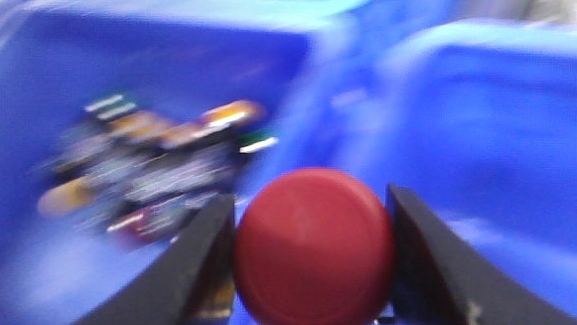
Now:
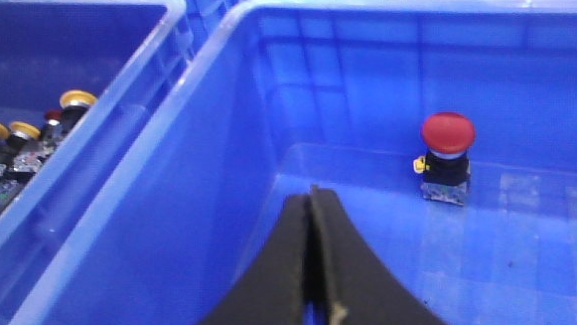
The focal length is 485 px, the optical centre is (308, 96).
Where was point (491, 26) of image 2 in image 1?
out of view
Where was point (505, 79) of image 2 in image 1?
out of view
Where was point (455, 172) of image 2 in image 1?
out of view
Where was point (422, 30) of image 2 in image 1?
out of view
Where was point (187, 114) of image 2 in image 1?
hidden
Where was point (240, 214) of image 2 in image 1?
hidden
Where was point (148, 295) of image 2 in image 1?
out of view
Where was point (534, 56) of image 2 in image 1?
out of view
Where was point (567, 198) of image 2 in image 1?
out of view
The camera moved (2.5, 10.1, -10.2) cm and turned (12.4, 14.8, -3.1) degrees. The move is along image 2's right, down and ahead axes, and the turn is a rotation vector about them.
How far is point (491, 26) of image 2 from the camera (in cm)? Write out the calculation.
Same point in image 1: out of view, so can't triangulate
Depth ≈ 31.5 cm
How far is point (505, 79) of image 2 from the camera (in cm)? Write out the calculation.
Same point in image 1: out of view, so can't triangulate
Depth ≈ 34.0 cm
